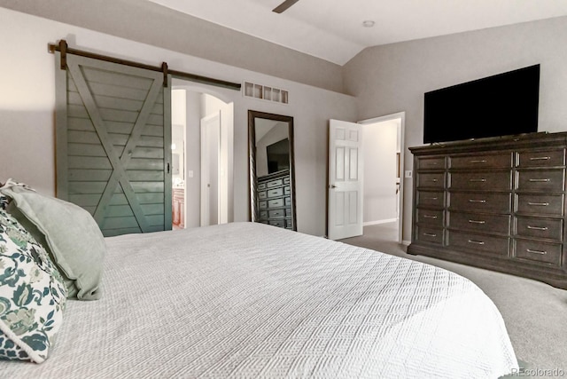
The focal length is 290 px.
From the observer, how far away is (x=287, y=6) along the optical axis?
362cm

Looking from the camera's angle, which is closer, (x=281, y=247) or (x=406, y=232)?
(x=281, y=247)

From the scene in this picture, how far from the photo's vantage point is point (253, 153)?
411 cm

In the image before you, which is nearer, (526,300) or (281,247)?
(281,247)

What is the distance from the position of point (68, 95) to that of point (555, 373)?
426 cm

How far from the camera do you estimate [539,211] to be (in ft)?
9.30

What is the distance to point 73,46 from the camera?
2828 mm

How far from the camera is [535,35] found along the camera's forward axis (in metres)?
3.31

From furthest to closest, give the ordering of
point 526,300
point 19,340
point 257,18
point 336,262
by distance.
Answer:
point 257,18 > point 526,300 > point 336,262 > point 19,340

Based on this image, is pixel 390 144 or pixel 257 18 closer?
pixel 257 18

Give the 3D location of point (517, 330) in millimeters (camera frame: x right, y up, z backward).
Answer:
(1626, -978, -1986)

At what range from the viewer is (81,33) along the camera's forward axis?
113 inches

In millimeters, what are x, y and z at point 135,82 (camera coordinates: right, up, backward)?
(-1624, 1164, -3133)

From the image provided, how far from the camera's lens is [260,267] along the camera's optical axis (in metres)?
1.26

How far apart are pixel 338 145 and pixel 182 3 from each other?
303 cm

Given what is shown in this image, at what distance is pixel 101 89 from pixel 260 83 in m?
2.01

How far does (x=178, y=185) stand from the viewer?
6.51 meters

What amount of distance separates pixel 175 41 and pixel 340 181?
3250 millimetres

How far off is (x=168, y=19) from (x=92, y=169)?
2144 millimetres

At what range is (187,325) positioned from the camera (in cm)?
77

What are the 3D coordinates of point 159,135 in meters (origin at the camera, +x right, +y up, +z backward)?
(-1.43, 0.62, -3.30)

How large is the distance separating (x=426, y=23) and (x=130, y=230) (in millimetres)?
4512

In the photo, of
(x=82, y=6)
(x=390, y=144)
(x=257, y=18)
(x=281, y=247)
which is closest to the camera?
(x=281, y=247)
